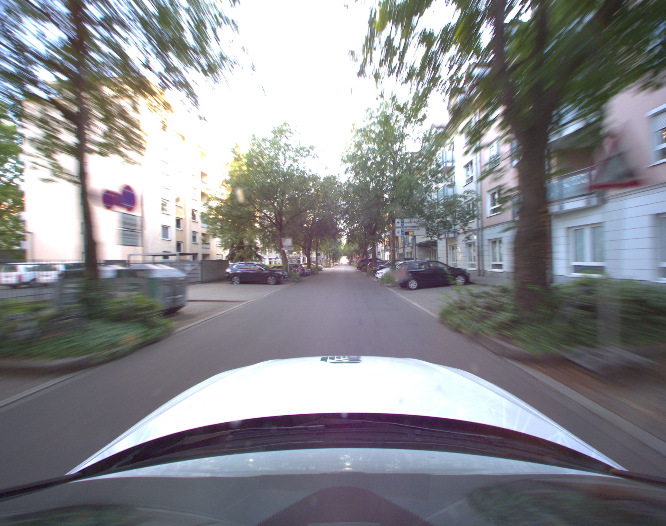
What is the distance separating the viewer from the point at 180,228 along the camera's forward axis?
30.0m

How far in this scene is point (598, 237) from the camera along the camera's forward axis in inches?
364

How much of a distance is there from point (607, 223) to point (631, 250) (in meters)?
1.22

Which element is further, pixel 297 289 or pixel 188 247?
pixel 188 247

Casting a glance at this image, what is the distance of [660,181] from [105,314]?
1460 centimetres

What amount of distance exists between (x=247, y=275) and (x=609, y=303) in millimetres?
18260

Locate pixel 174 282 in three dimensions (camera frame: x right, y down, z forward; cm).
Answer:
(-516, 65, 786)

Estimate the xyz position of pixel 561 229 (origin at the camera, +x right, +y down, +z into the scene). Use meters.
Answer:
(9.45, -1.32, 10.50)

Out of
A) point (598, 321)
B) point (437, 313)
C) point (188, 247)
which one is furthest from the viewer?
point (188, 247)

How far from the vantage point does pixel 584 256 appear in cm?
979

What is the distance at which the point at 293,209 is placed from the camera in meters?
23.0

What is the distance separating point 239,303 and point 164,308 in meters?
4.41

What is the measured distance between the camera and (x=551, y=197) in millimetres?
3992

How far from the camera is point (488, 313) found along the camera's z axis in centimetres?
497

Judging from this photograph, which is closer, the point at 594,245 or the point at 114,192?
the point at 114,192

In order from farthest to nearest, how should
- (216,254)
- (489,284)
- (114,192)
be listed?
(216,254) → (489,284) → (114,192)

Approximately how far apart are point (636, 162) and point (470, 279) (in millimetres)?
11904

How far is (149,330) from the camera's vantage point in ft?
17.1

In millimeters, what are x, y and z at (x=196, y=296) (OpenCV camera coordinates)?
(-6902, 1678, 12184)

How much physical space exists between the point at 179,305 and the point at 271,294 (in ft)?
17.0

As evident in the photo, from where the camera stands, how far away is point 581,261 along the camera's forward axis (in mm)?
9868

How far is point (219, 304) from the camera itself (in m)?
10.2

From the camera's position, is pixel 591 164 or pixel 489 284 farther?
pixel 489 284
